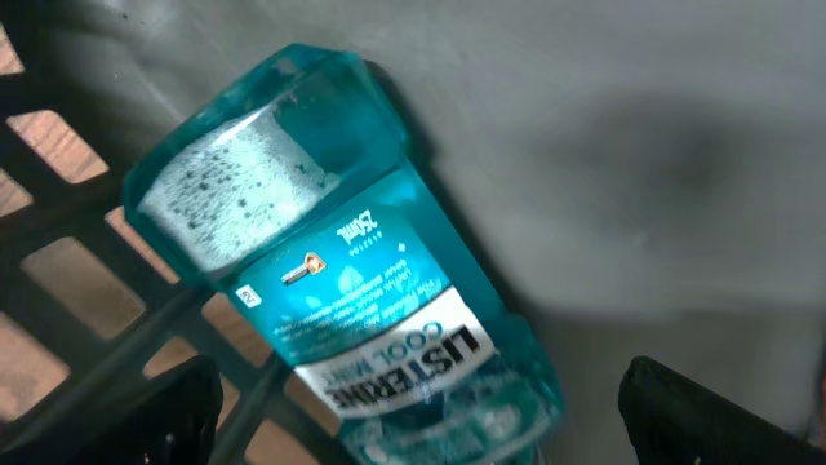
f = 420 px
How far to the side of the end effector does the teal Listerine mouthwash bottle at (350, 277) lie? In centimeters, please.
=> Around 1.7cm to the left.
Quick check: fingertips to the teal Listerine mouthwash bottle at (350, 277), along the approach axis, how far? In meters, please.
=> The teal Listerine mouthwash bottle at (350, 277) is 0.025m ahead.
